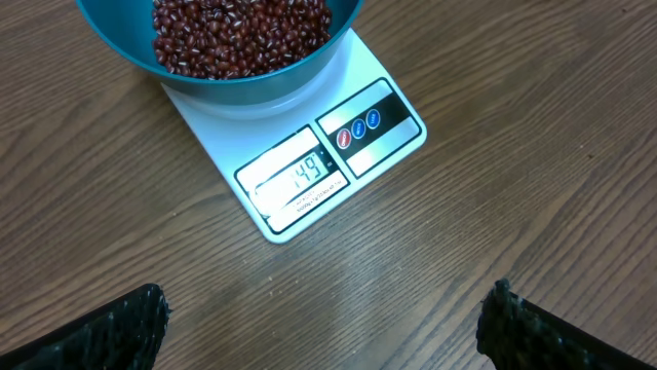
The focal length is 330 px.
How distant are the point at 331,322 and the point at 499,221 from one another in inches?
6.12

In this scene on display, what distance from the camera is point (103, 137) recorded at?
0.260 metres

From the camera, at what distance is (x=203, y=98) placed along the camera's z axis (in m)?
0.202

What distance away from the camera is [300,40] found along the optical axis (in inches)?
9.09

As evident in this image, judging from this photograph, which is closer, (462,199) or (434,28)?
(462,199)

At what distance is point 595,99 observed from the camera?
0.300m

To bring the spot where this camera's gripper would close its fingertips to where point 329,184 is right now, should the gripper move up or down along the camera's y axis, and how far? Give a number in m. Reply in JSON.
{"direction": "up", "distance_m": 0.035}

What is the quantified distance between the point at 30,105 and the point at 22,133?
0.078 feet

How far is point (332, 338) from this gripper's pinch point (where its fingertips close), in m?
0.162

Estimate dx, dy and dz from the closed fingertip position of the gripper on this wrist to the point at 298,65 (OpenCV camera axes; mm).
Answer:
(-15, -96, 77)

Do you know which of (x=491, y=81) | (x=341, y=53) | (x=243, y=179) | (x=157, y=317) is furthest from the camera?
(x=491, y=81)

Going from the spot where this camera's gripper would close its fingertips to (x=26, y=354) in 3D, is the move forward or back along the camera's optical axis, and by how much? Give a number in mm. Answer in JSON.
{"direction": "back", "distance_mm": 38}

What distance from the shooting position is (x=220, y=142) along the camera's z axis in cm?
24.3

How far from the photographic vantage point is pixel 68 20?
28.1 centimetres

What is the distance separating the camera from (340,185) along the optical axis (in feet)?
0.816

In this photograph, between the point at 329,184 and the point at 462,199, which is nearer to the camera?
the point at 329,184

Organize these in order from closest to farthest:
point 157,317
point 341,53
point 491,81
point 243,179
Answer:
point 157,317, point 243,179, point 341,53, point 491,81

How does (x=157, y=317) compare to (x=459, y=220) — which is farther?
(x=459, y=220)

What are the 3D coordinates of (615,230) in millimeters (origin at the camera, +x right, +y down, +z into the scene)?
(237, 37, 273)

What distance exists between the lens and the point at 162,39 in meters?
0.229

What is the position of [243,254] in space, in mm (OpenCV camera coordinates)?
(-64, 51, 248)

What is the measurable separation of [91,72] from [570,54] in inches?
16.70

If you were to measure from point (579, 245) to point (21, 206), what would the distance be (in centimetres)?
43.3

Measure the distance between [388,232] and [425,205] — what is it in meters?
0.038

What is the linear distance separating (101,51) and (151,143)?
95 millimetres

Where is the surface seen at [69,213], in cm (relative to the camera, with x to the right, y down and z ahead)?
(-19.4, 2.0, 24.5)

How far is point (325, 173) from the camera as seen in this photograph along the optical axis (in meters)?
0.249
